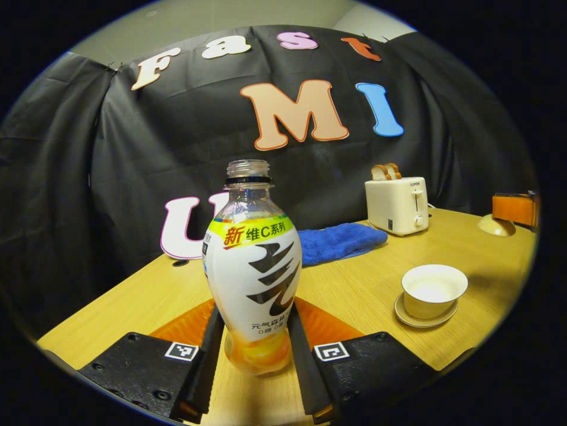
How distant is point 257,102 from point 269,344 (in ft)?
2.458

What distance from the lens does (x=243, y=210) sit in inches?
3.43

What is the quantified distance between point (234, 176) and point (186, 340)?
0.102m

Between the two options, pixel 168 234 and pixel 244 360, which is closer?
pixel 244 360

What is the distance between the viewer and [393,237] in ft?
1.481

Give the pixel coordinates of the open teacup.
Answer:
(434,290)

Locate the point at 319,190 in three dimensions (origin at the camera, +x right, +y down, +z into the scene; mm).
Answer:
(134, -94, 677)

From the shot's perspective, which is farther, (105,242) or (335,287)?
(105,242)

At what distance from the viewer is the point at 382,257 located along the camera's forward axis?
0.354 meters

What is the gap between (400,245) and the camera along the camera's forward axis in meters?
0.388

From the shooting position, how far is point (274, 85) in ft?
1.898

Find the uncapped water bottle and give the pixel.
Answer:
(253, 278)

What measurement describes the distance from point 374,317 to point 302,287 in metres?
0.144

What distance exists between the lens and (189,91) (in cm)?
54.3

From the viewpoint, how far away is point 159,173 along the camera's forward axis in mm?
585

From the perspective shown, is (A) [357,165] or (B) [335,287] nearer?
(B) [335,287]

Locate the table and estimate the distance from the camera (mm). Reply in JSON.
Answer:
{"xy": [351, 290], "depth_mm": 263}

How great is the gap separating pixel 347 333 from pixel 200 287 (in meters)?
0.341

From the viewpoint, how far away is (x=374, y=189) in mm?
545

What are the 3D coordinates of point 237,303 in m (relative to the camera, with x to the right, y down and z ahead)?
(-0.021, 0.050, 0.081)
